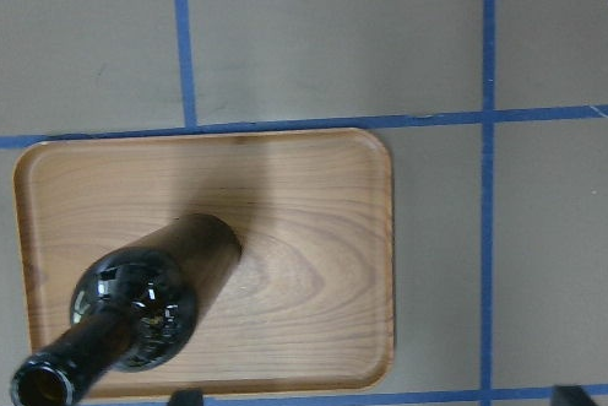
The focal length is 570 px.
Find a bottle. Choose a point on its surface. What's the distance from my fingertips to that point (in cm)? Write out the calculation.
Where the fingertips would meet: at (373, 402), depth ≈ 16.0 cm
Bottle: at (139, 299), depth ≈ 31.1 cm
Forward = object depth - fingertip depth = 31.1 - 16.0 = 15.1 cm
Right of the fingertips ≈ -11.6 cm
Down from the fingertips ≈ -0.2 cm
Straight-line distance = √(forward² + right² + down²) = √(15.1² + (-11.6)² + (-0.2)²) = 19.0 cm
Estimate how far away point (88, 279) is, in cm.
32.2
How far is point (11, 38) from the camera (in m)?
0.464
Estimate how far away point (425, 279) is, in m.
0.488
